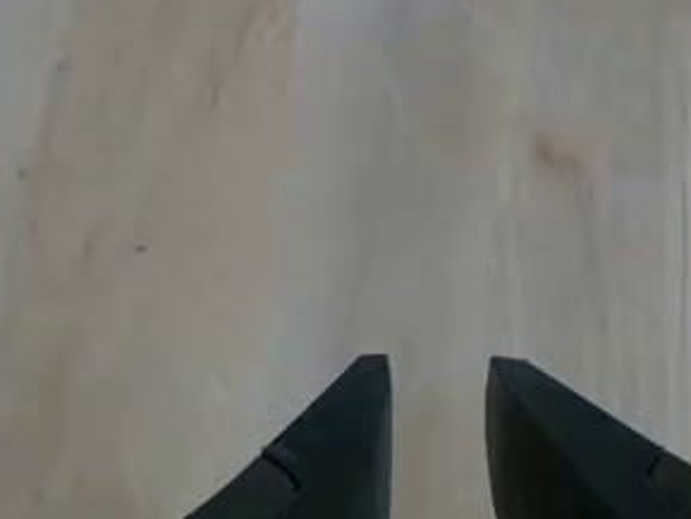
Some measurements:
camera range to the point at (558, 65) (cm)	16
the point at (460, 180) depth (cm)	15
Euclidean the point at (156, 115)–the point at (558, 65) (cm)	8
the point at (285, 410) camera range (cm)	14
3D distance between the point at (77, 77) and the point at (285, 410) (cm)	8
